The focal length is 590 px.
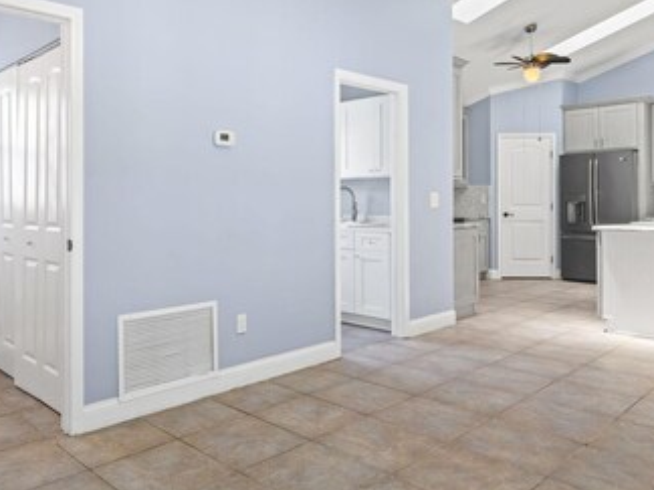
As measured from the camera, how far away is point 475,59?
8113 millimetres

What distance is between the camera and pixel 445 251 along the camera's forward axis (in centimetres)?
562

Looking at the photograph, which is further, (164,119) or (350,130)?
(350,130)

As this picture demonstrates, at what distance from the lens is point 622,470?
2.79 meters

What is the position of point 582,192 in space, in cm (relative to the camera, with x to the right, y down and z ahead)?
(356, -78, 875)

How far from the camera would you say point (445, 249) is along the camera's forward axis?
5.62m

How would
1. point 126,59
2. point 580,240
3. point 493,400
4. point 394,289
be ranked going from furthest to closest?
point 580,240, point 394,289, point 493,400, point 126,59

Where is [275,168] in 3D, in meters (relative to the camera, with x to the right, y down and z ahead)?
(-0.36, -0.52, 3.88)

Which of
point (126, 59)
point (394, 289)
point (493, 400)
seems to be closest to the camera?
point (126, 59)

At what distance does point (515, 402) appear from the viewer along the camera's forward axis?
143 inches

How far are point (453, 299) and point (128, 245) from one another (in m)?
3.56

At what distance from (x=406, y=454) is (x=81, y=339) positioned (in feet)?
5.49

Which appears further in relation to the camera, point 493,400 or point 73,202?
point 493,400

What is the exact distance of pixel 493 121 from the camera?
949 centimetres

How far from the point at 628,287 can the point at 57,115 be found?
4696mm

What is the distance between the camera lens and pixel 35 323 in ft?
11.3

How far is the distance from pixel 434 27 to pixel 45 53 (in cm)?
352

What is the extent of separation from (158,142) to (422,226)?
9.10 ft

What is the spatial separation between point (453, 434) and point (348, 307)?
2503 mm

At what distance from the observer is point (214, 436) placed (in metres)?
2.97

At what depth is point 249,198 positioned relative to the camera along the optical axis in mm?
3718

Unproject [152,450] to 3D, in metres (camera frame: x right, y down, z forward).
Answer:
(-0.83, 0.96, 2.78)

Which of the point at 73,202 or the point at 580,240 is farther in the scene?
the point at 580,240
